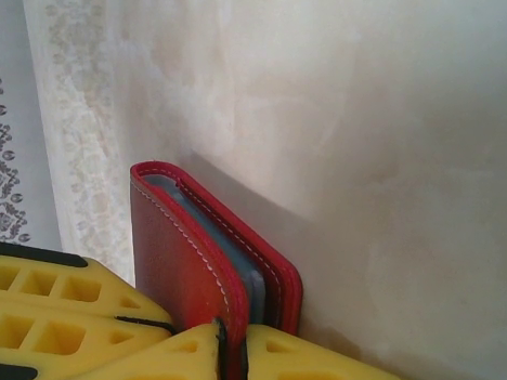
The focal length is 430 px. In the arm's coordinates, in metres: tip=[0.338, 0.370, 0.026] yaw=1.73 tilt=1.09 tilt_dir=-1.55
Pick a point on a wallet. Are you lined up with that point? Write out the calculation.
Wallet: at (204, 265)
Where the gripper would land, going straight down: (285, 326)
Error right in the picture ≈ -0.010 m
Error up in the picture ≈ 0.016 m
Picture right, in the arm's axes = (cos(yaw), sin(yaw)) = (cos(1.73), sin(1.73)) = (-0.159, 0.987)
Picture up, in the arm's axes = (-sin(yaw), cos(yaw)) = (-0.987, -0.159)
Move = error right * picture right + error up * picture up = -0.010 * (-0.159, 0.987) + 0.016 * (-0.987, -0.159) = (-0.014, -0.012) m
Goal = tip + move = (0.338, 0.370) + (-0.014, -0.012) = (0.324, 0.358) m
Distance to move = sqrt((-0.014)^2 + (-0.012)^2) = 0.018 m
Lined up (within 0.02 m)? 0.018 < 0.02, so yes
